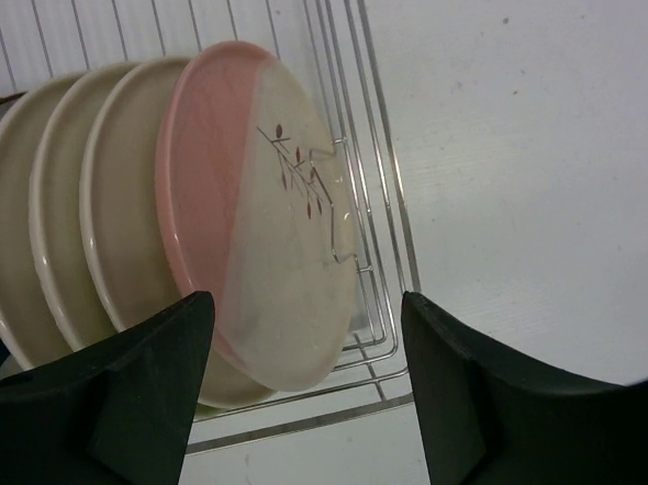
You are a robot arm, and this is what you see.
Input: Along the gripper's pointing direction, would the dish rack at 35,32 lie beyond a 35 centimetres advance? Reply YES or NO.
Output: NO.
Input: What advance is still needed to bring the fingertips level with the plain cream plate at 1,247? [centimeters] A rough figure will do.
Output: 3 centimetres.
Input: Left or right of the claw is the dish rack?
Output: Left.
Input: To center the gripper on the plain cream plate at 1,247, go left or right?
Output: Left.
